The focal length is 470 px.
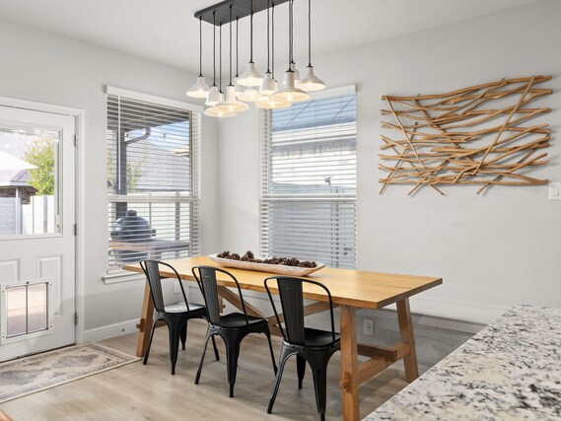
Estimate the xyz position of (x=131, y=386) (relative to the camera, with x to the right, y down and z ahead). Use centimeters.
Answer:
(-99, 117, 310)

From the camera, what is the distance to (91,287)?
4.09 meters

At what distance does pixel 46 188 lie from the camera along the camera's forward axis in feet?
12.4

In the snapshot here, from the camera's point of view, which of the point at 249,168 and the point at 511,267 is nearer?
the point at 511,267

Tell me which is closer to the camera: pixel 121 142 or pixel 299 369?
pixel 299 369

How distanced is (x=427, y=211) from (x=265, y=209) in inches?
68.3

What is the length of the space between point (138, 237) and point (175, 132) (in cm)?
116

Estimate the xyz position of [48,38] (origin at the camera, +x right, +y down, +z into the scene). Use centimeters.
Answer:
(-188, -139, 376)

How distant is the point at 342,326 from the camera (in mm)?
2551

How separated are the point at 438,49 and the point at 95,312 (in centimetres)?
361

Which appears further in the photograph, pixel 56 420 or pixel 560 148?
pixel 560 148

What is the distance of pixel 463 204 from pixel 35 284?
11.1ft

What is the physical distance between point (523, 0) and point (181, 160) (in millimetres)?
3308

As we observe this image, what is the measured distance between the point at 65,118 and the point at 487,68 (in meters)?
3.33

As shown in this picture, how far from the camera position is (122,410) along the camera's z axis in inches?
108

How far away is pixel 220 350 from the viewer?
3.95 meters

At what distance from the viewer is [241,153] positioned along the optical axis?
5018 mm

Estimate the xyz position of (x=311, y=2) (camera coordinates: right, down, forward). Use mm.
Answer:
(211, -1442, 3265)

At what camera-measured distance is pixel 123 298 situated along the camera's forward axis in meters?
4.38

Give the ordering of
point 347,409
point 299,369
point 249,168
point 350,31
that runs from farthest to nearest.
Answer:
point 249,168 → point 350,31 → point 299,369 → point 347,409

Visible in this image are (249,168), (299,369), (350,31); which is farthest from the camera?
(249,168)

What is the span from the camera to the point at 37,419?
263 centimetres

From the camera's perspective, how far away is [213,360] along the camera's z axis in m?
3.64
